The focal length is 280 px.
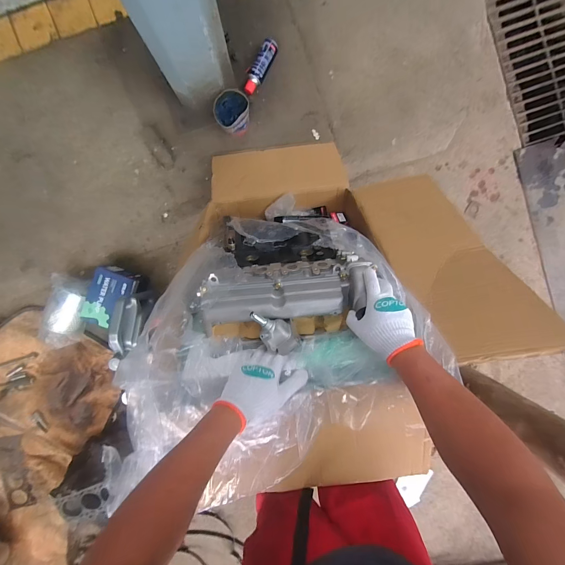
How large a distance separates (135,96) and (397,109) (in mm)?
984

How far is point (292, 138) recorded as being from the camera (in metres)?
1.121

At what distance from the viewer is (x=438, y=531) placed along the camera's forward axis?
4.148 ft

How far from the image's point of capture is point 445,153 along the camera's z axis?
1.150m

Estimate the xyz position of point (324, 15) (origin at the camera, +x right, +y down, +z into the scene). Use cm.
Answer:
(16.2, -101.9, 108.8)

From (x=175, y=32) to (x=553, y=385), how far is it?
1.868 meters

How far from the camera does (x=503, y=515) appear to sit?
0.303 m

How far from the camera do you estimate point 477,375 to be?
1027mm

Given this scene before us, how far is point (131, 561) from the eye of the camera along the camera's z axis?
0.917 ft

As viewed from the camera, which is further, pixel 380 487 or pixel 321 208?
pixel 321 208

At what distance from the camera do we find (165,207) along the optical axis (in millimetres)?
1108

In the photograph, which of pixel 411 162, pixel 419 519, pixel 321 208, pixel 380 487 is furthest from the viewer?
pixel 419 519

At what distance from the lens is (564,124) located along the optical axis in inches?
47.07

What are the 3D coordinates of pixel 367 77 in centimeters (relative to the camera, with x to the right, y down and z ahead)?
(32.2, -77.5, 107.7)

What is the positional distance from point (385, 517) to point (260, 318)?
450mm

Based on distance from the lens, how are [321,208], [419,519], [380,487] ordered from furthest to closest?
1. [419,519]
2. [321,208]
3. [380,487]

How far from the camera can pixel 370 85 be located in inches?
42.43

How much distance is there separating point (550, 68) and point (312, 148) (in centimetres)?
109.2

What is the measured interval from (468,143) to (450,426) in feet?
3.959

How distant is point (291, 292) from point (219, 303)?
14.8 cm

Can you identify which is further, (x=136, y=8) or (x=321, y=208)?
(x=321, y=208)

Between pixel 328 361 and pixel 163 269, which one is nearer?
pixel 328 361

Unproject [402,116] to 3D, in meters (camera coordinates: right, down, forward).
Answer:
(0.462, -0.636, 1.093)
